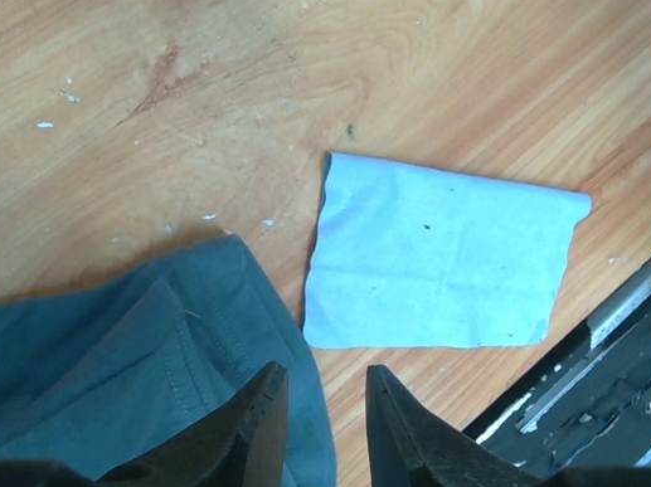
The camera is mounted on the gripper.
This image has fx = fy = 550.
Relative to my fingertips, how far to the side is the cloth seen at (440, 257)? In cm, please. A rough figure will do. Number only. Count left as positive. -5
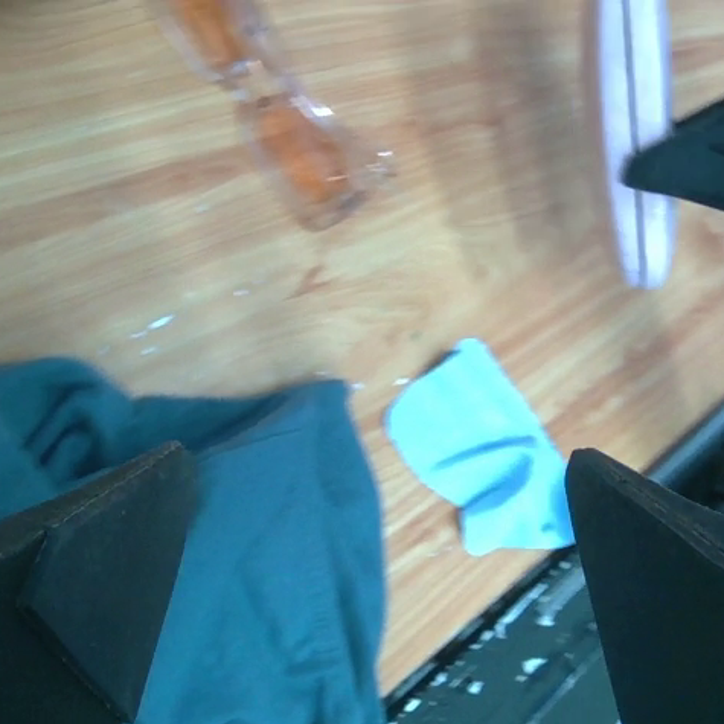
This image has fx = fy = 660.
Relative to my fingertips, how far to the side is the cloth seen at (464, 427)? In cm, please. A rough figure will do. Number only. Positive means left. -4
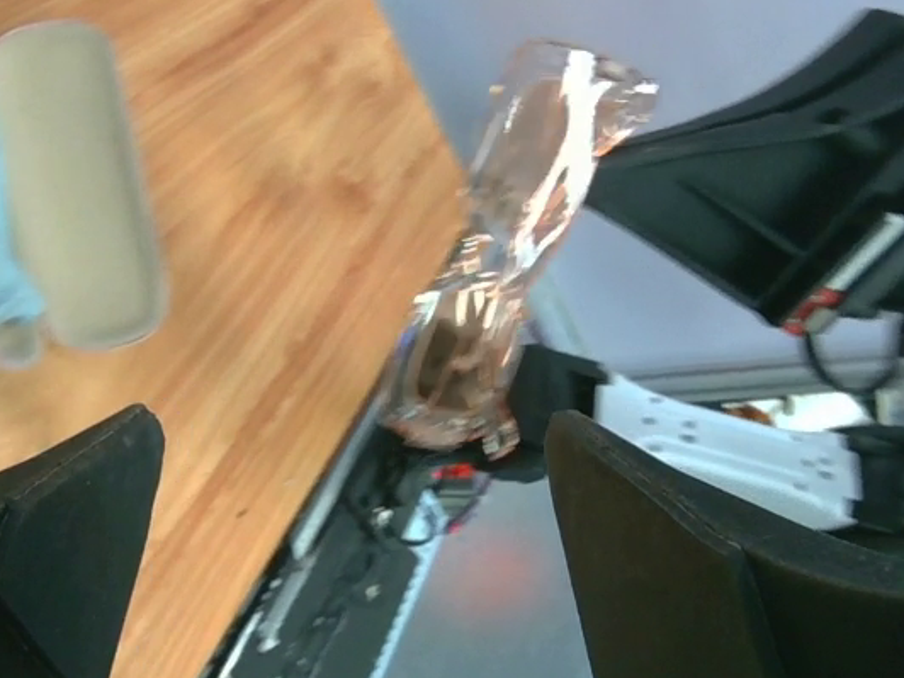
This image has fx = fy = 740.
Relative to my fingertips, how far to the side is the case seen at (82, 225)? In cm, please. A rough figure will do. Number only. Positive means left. 14
